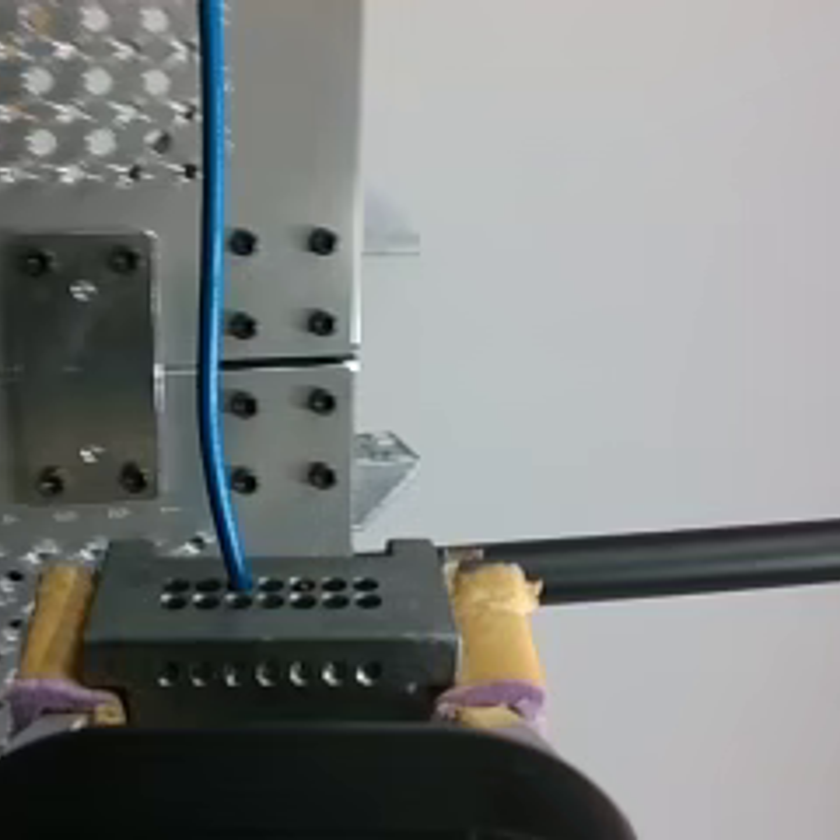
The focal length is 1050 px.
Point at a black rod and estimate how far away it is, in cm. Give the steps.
Location: (624, 568)
Opposite edges: (726, 530), (730, 590)
Span in the image = √((730 - 726)² + (590 - 530)²) = 60 px
Real span ≈ 2.7 cm
Distance from the camera = focal length · real span / span in the image = 1050 · 2.7 / 60 = 47.2 cm
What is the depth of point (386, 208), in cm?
41.6
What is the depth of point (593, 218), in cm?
43.1
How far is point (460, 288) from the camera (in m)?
0.431
